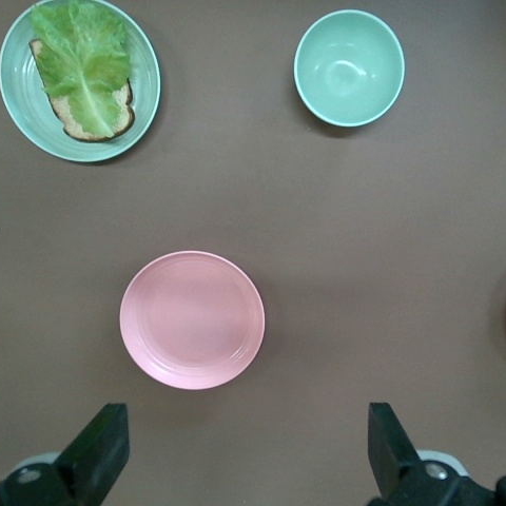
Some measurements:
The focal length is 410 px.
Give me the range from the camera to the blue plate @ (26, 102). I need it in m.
It's roughly 0.525 meters from the lens.
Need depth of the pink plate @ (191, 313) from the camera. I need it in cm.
It's roughly 58.5 centimeters from the lens.
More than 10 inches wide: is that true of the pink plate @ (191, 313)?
No
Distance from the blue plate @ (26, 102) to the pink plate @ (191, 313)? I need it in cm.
approx 35.1 centimeters
